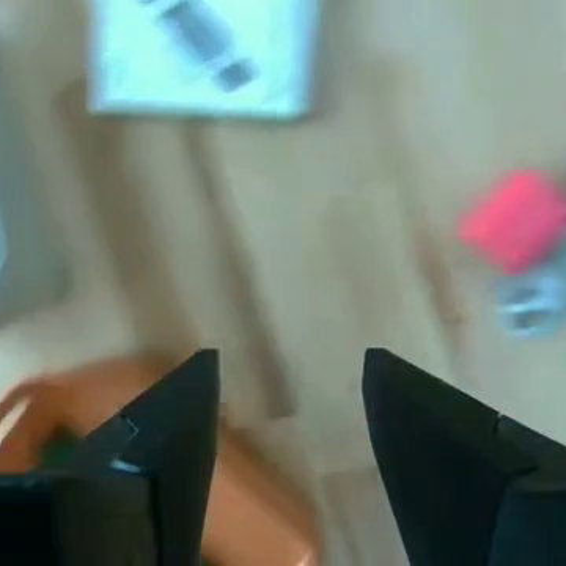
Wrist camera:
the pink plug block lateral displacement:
Right by 4 in.
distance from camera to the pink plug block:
9 in.
